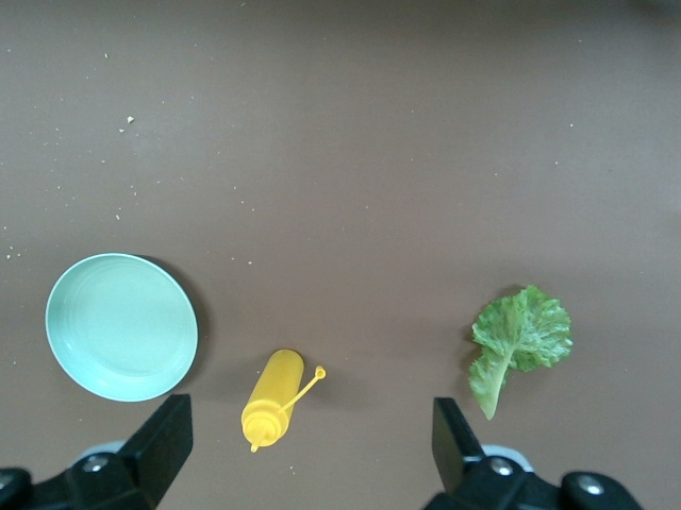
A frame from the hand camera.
The lettuce is placed, relative to the yellow squeeze bottle, to the right in this shot.
The way the lettuce must go, vertically in the frame, to land at the yellow squeeze bottle is down.
